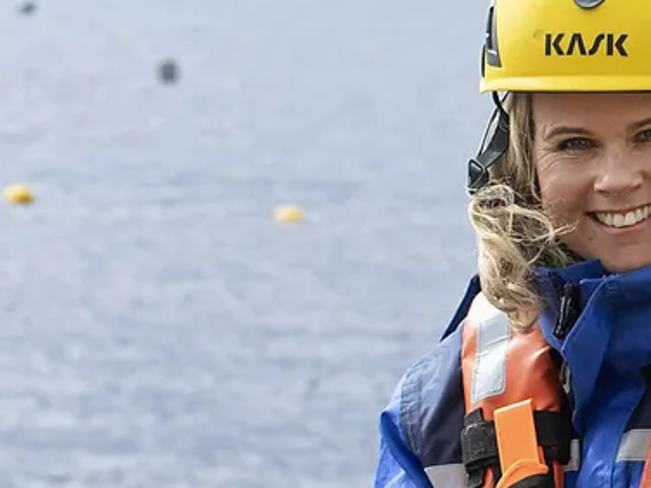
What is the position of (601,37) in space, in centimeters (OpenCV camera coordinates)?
(40, -30, 333)

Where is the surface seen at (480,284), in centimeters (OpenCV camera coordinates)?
(24, 6, 361)

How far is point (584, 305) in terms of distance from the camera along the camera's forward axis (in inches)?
133

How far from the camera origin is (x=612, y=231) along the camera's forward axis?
338 cm

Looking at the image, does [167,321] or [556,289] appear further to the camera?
[167,321]

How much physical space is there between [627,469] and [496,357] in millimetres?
308

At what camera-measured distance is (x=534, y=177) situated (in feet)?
11.5

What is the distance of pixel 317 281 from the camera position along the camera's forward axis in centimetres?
2177

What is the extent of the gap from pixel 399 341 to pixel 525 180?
589 inches

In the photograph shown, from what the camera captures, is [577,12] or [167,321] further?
[167,321]

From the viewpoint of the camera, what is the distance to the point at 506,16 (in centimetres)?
347

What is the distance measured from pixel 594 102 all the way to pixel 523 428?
19.3 inches

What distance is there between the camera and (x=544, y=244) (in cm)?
345

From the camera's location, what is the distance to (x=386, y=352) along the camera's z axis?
58.9 ft

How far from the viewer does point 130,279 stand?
71.2 ft

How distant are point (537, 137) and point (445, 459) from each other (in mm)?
515

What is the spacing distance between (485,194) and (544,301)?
20cm

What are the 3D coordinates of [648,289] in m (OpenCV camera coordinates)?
(0.47, 0.07, 3.30)

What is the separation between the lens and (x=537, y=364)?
3.45m

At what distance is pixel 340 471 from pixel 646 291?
34.7 ft
